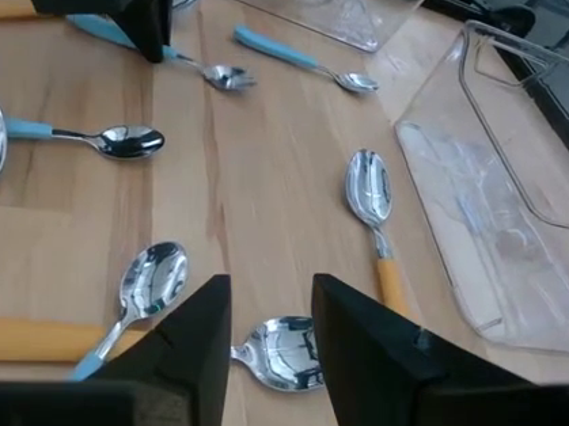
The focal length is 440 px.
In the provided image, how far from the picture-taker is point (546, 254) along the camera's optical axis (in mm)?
286

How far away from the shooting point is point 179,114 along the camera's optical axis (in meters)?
0.319

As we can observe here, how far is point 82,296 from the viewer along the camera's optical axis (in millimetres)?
212

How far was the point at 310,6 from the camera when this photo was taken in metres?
0.468

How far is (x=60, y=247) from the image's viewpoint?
0.221 m

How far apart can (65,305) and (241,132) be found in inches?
7.35

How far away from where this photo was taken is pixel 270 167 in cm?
33.1

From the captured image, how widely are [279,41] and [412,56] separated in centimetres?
20.2

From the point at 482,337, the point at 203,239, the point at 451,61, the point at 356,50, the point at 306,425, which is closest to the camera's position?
the point at 306,425

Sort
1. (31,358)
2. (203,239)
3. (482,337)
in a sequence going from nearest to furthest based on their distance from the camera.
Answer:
(31,358)
(203,239)
(482,337)

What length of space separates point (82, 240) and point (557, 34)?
4297mm

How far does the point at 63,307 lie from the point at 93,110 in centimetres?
14.2

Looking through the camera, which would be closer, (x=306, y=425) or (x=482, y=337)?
(x=306, y=425)

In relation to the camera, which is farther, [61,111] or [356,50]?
[356,50]

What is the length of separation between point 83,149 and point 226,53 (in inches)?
7.12

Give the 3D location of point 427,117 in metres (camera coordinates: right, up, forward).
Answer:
(0.131, 0.089, 0.427)

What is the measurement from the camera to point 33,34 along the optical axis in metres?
0.297

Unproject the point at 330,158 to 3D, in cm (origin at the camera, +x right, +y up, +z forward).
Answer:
(3.7, 4.6, 37.1)

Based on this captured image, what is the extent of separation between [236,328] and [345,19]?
14.79 inches

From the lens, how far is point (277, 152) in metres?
0.344

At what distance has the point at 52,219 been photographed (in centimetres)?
22.7

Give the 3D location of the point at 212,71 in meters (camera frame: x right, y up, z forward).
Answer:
(-0.061, 0.119, 0.363)

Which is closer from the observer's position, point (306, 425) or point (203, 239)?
point (306, 425)
